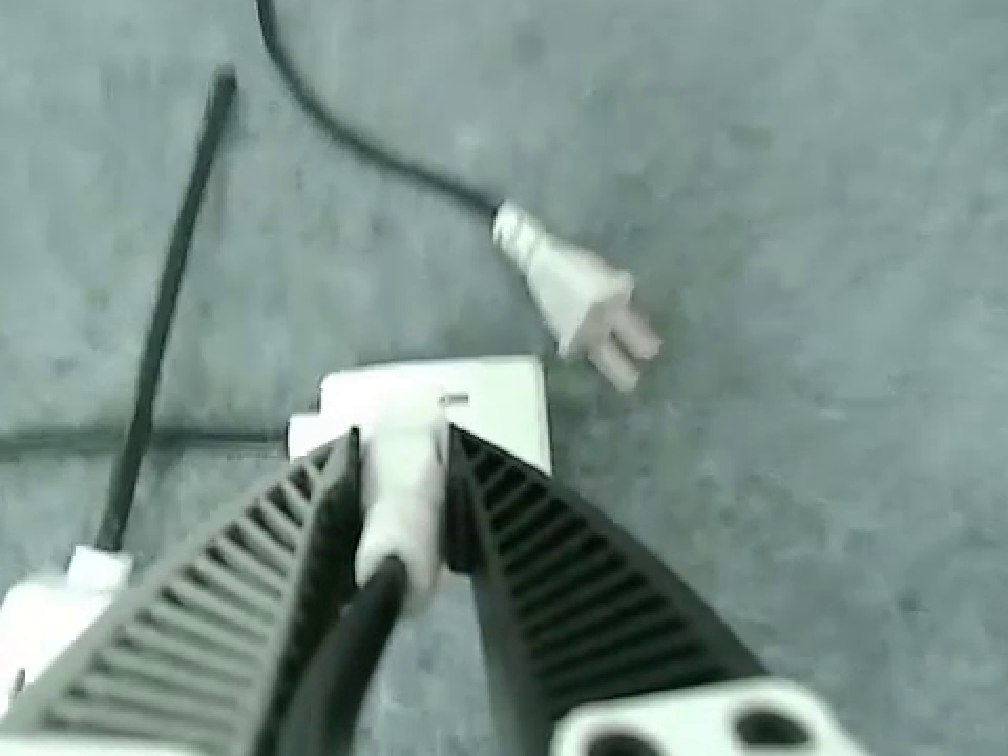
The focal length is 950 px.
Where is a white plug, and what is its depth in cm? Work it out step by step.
Pixel: (584, 297)
Opposite edges: (550, 327), (594, 255)
Size in pixels = sqrt((594 - 550)^2 + (327 - 255)^2) = 84 px
Real size ≈ 2.0 cm
Depth = focal length * real size / size in pixels = 950 * 2.0 / 84 = 22.6 cm
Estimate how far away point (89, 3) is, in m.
0.263
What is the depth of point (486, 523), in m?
0.108
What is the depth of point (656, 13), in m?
0.268
